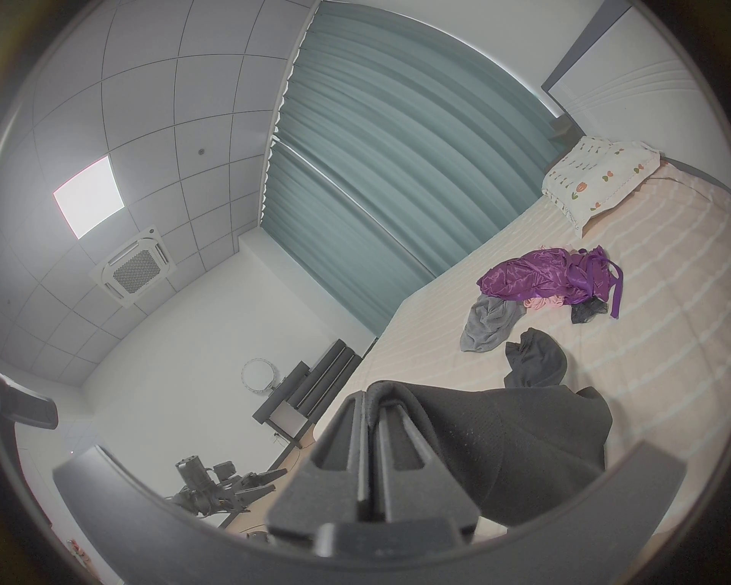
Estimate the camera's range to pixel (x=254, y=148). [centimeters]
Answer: 186.3 centimeters.
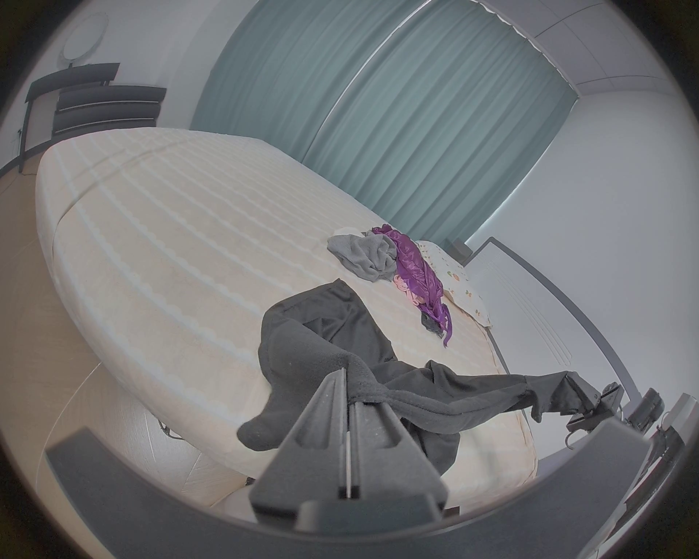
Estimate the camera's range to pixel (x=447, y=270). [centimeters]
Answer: 92.5 centimeters.
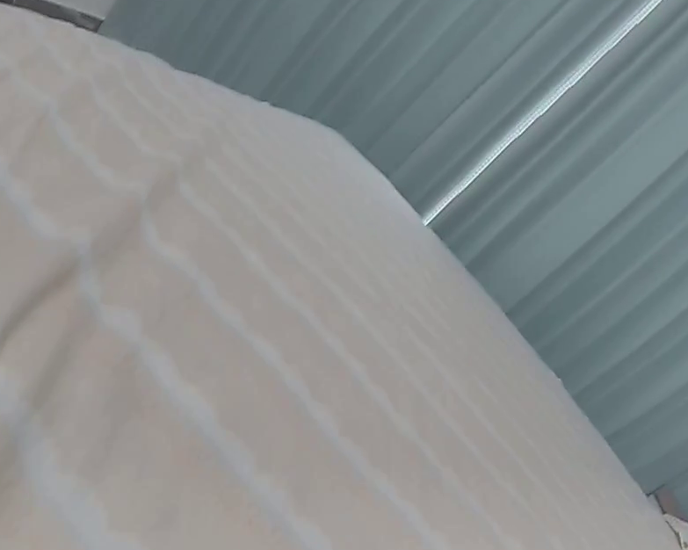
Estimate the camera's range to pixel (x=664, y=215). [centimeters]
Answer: 125.1 centimeters.
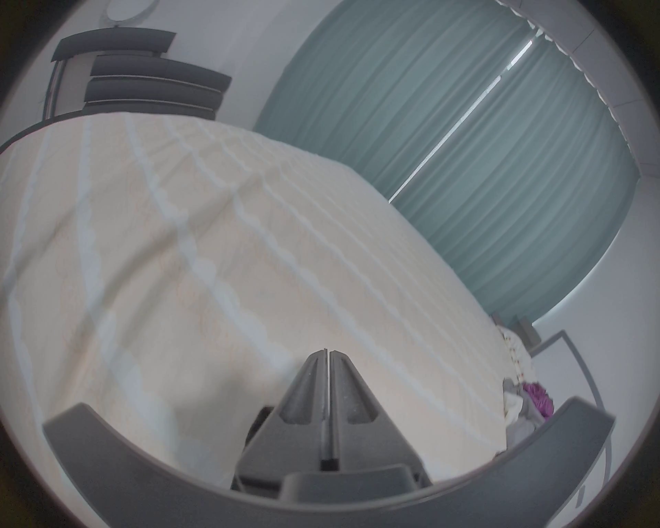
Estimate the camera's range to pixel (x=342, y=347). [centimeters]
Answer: 14.4 centimeters.
